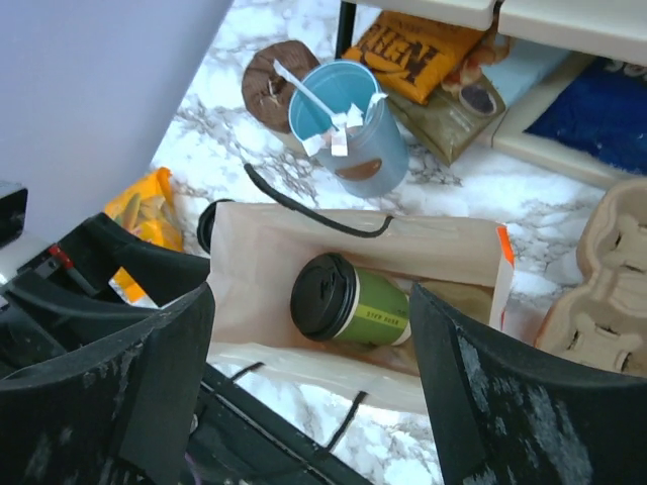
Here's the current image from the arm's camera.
lateral offset of the blue packet from the gripper fingers? Round it.

29 cm to the right.

What's the z-distance of the black lid at (325, 285) from the camera? Round it.

Approx. 39 cm.

How far must the arm move sideways so the gripper is aligned with the light blue cup? Round it.

7 cm to the right.

Please estimate the fingertips' distance from the takeout coffee at (342, 302). Round it.

Approx. 22 cm.

gripper to the orange bag at (409, 51): go left or go right?

Right.

how far do the fingers have to go forward to get to the light blue cup
Round it.

Approx. 29 cm.

